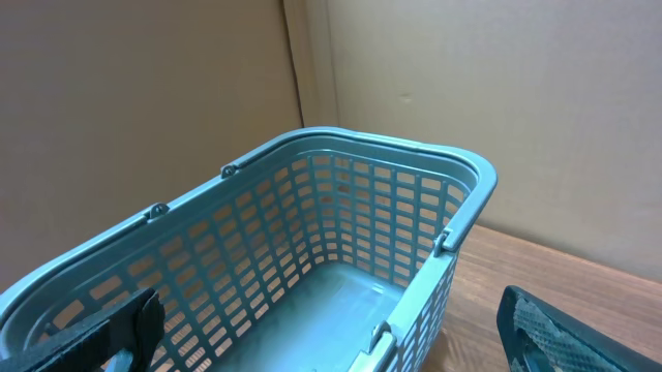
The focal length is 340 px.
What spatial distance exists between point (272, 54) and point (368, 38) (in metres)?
0.19

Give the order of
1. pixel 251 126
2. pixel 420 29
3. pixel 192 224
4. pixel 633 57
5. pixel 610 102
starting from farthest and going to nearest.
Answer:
1. pixel 251 126
2. pixel 420 29
3. pixel 610 102
4. pixel 633 57
5. pixel 192 224

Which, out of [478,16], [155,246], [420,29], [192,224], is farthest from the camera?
[420,29]

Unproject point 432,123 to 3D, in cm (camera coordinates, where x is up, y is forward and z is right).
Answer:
(12.7, 67.1, 20.3)

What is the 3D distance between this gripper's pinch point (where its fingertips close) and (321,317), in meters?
0.46

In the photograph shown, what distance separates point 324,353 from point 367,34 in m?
0.58

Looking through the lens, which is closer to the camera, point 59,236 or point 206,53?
point 59,236

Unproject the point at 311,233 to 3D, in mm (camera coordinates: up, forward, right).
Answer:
(-78, 569, -34)

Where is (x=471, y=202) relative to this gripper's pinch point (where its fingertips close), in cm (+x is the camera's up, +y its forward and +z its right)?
(2.0, 21.0, 12.8)

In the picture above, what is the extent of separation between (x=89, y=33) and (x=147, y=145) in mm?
164

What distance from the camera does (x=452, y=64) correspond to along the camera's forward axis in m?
0.59

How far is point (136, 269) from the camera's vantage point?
355mm

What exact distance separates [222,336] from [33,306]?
9.15 inches

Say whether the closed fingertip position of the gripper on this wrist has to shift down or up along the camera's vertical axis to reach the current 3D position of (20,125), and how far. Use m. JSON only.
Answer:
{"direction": "up", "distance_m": 0.109}

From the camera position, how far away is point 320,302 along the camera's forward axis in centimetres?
54.1

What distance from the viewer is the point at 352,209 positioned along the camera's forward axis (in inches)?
20.85

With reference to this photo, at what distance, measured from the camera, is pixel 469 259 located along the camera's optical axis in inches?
24.54

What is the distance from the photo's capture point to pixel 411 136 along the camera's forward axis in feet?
2.36

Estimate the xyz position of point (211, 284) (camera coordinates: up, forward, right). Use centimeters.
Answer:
(-12.7, 43.4, -15.6)

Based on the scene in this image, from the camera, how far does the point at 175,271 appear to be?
389 millimetres

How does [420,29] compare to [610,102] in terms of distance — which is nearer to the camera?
[610,102]

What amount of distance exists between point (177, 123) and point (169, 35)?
5.24 inches

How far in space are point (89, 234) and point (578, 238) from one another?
0.81 meters

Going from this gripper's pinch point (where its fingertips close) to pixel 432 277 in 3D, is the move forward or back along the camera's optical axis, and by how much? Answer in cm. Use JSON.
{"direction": "forward", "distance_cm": 15.1}

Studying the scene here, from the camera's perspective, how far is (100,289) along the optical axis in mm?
330

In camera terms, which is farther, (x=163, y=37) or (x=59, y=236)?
(x=163, y=37)

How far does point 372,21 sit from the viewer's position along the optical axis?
64.3 cm
